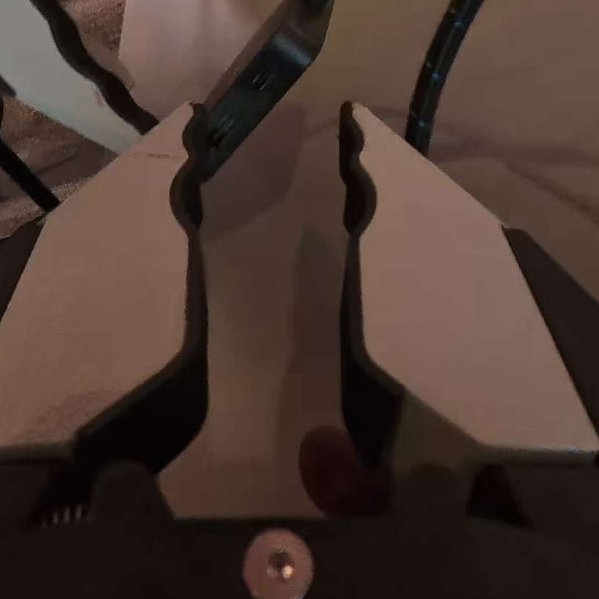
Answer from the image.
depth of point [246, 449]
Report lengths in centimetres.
The depth is 19.3 cm.
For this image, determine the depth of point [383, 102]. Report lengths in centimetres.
Roughly 24.2 cm from the viewpoint.
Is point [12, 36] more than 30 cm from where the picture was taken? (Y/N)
N
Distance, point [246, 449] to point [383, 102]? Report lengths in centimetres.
I get 14.7 cm.
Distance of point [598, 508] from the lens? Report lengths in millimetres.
About 66 mm.
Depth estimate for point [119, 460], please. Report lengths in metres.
Depth: 0.072 m.
